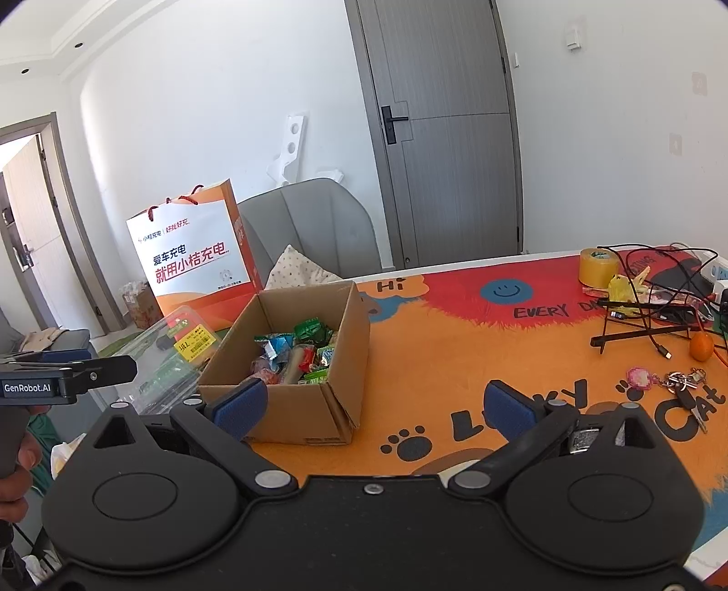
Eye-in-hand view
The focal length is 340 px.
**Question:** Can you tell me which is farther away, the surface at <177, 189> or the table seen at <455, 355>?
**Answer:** the surface at <177, 189>

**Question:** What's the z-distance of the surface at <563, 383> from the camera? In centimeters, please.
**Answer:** 35.7 centimeters

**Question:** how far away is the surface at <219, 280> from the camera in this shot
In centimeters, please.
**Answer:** 57.5 centimeters

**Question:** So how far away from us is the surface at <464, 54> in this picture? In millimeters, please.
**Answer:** 1520 millimeters

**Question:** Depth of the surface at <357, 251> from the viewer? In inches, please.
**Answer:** 43.7 inches

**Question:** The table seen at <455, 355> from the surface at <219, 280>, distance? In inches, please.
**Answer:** 16.8 inches

